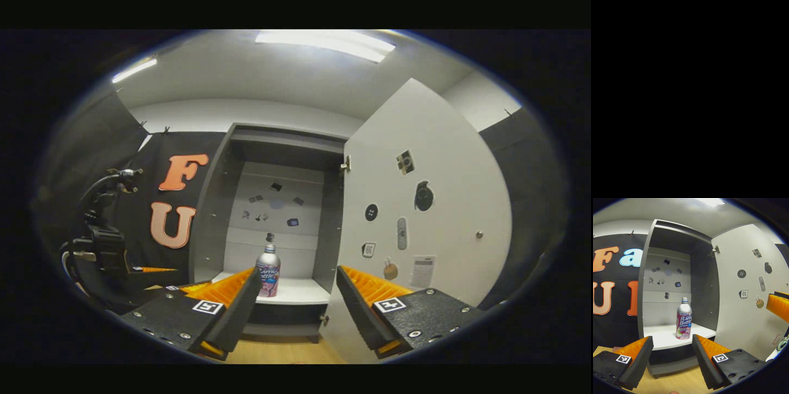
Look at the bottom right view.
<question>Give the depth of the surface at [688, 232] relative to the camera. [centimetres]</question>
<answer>~35 centimetres</answer>
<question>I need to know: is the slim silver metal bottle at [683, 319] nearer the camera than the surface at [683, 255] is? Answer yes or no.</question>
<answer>yes</answer>
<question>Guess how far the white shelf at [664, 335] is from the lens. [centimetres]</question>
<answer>~36 centimetres</answer>
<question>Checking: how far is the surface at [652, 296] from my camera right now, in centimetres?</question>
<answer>~50 centimetres</answer>
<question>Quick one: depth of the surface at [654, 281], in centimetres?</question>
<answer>~51 centimetres</answer>
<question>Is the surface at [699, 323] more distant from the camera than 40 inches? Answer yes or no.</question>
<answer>no</answer>
